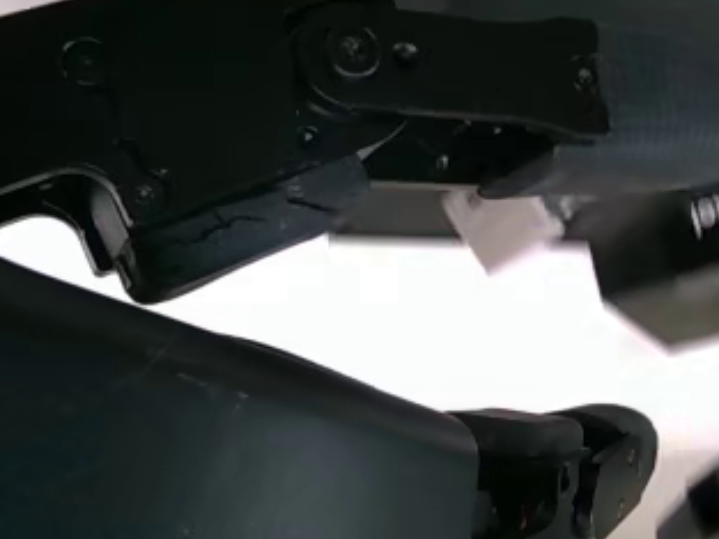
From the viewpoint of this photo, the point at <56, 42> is 8 cm away.
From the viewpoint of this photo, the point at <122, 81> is 8 cm away.
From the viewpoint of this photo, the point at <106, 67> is 8 cm away.
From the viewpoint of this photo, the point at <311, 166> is 8 cm away.
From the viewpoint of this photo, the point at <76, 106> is 8 cm away.
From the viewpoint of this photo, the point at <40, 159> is 8 cm away.
